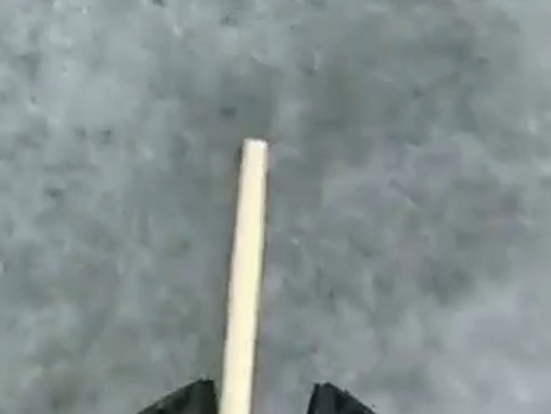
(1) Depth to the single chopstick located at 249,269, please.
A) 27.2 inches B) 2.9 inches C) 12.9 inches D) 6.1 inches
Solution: D
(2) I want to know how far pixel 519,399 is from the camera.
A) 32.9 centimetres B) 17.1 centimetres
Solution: B
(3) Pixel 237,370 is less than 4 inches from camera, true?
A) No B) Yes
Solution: A
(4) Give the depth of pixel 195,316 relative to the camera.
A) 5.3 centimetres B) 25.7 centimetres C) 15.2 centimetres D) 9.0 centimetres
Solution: C
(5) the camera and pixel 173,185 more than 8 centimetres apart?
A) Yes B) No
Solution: A
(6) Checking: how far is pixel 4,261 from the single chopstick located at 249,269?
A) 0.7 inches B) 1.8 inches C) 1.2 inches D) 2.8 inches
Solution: B
